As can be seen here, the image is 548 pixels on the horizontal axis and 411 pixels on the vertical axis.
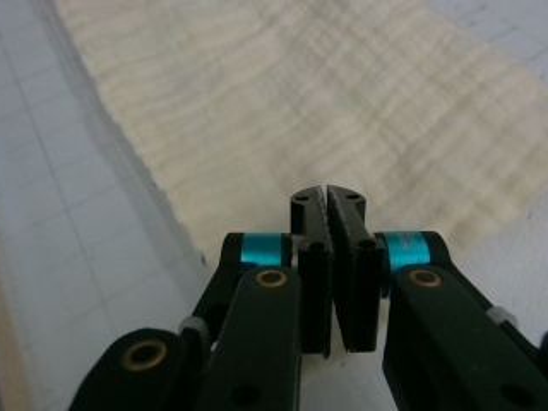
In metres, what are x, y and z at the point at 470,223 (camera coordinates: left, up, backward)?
(-0.067, -0.006, -0.125)

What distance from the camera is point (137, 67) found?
0.171 metres

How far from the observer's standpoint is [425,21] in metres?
0.180

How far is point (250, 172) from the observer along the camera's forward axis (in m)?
0.139

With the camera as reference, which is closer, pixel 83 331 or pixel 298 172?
pixel 83 331

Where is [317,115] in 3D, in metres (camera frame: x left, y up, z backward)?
(-0.018, 0.037, -0.152)

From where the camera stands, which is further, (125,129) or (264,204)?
(125,129)

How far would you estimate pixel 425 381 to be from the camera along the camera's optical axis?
61mm

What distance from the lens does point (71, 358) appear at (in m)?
0.109

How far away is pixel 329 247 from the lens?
0.253 feet

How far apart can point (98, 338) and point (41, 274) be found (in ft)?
0.101

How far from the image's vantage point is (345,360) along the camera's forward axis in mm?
103

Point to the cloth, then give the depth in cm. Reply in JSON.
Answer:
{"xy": [309, 95], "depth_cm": 15.8}

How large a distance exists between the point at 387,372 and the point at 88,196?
0.116 metres

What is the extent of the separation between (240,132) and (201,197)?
0.107 ft

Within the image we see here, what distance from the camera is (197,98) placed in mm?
159

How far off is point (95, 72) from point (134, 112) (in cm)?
3.4

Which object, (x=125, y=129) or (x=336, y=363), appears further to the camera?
(x=125, y=129)
